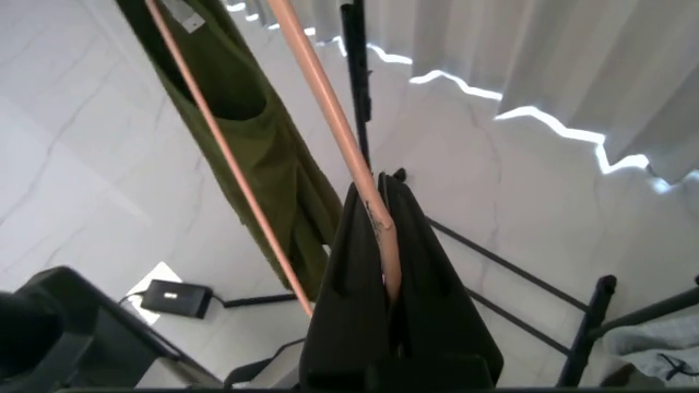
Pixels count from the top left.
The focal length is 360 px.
Operator: distance from camera to the point at x=378, y=137?
Robot: Around 4.7 ft
Operator: I'm wondering how far the point at x=110, y=223 is from the point at x=647, y=212.
Robot: Around 6.1 ft
Operator: Kindly provide the distance between the point at x=256, y=32 and the point at x=537, y=283.
Robot: Around 5.7 ft
Operator: Camera distance of the point at x=186, y=340?
Robot: Around 3.5 ft
Operator: nearer the camera? the point at x=110, y=223 or the point at x=256, y=32
Robot: The point at x=110, y=223
Operator: How much distance separates the camera from the point at x=390, y=72?
Robot: Around 5.2 ft
